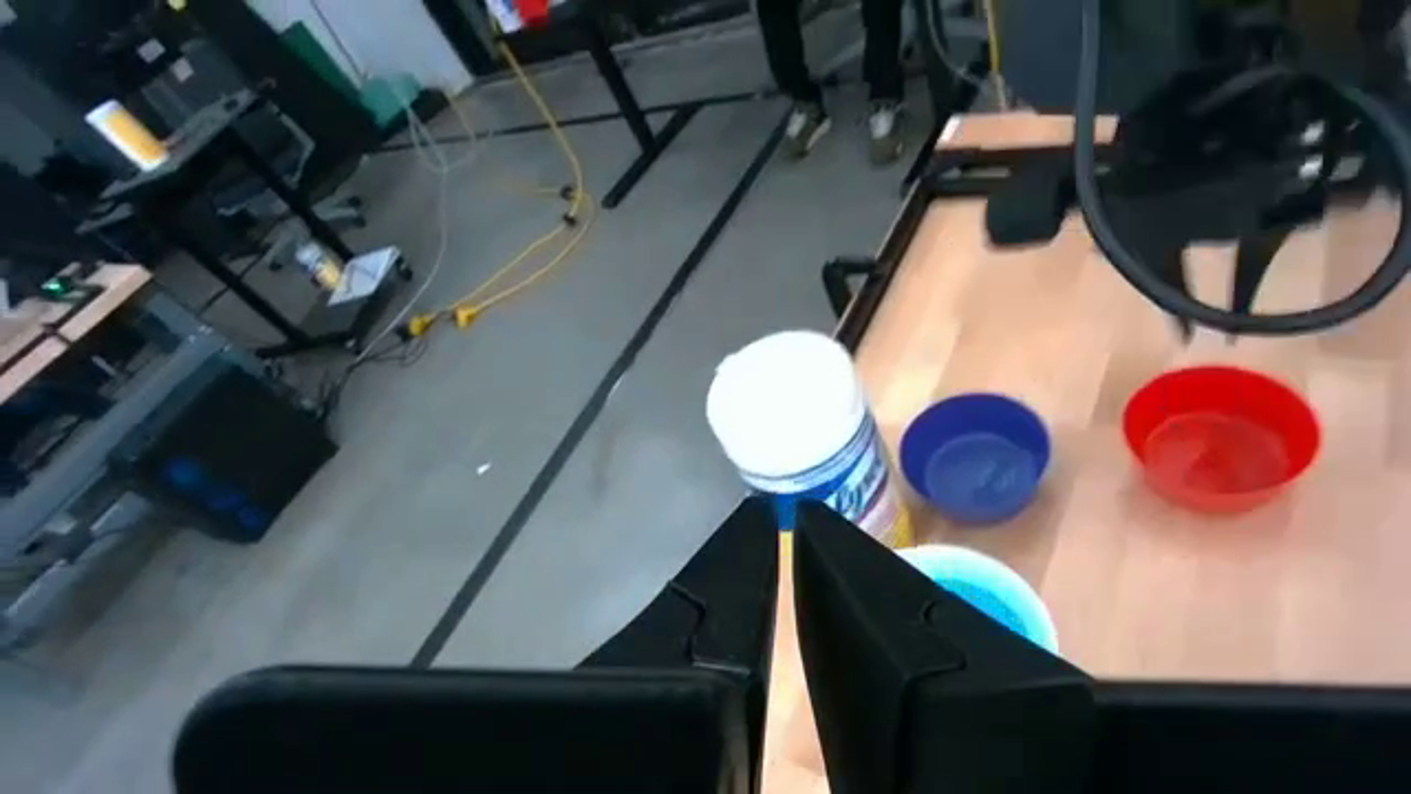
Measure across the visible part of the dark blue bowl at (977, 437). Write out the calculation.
Actual span: about 11.2 cm
Edge pixels: (907, 430), (1039, 481)
Span in the image = sqrt((1039 - 907)^2 + (481 - 430)^2) = 142 px
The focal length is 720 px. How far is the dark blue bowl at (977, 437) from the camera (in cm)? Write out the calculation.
Depth = focal length * actual span / span in the image = 720 * 11.2 / 142 = 56.8 cm
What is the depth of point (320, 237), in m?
3.210
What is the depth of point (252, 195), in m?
3.472
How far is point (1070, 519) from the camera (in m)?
0.553
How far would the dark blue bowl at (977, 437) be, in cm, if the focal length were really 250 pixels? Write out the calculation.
Depth = focal length * actual span / span in the image = 250 * 11.2 / 142 = 19.7 cm
